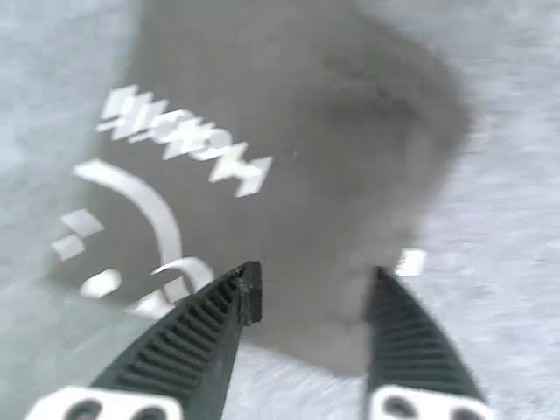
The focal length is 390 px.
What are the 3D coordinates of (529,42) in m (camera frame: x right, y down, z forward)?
(0.124, -0.087, 0.203)

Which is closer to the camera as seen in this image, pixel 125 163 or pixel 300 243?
pixel 125 163

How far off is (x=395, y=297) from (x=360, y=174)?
4.01 inches

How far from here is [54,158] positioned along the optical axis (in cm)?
17.9

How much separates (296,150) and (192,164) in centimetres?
5.1

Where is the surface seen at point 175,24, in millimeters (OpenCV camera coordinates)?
(-50, -81, 174)

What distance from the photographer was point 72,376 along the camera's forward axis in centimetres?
21.0

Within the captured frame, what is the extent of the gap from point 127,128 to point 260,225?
0.078 m

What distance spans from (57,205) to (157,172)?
48 mm

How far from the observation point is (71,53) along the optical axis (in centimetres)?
16.9

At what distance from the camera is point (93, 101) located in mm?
176

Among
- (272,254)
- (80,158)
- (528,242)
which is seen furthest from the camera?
(528,242)

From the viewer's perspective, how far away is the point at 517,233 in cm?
23.0

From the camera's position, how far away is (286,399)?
0.235 metres

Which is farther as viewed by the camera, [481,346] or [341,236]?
[481,346]

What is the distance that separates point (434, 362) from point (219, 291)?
0.062 metres

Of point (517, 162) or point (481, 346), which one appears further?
point (481, 346)

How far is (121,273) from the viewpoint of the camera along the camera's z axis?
199mm

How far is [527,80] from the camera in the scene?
8.18 inches

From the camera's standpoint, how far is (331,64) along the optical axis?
7.43 inches

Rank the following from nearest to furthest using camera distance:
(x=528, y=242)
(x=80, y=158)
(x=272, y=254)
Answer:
(x=80, y=158)
(x=272, y=254)
(x=528, y=242)

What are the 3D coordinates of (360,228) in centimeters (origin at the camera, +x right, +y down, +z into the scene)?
(3.9, 1.0, 21.3)

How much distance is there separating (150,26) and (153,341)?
5.49 inches
